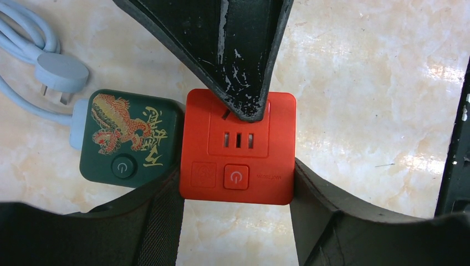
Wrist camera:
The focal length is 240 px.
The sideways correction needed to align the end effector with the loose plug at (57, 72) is 14.8 centimeters to the left.
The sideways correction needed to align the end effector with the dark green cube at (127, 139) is 6.7 centimeters to the left.
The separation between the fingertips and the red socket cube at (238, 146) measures 2.8 centimeters.
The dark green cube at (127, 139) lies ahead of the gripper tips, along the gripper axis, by 0.8 centimeters.
